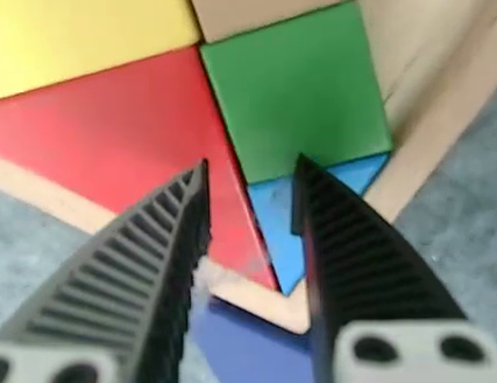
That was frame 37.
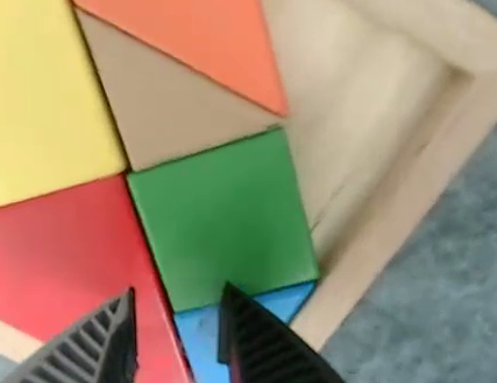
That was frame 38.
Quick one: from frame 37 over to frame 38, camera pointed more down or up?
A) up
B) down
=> A
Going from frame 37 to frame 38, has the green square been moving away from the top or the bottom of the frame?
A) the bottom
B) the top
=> B
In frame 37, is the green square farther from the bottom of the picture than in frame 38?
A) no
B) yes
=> B
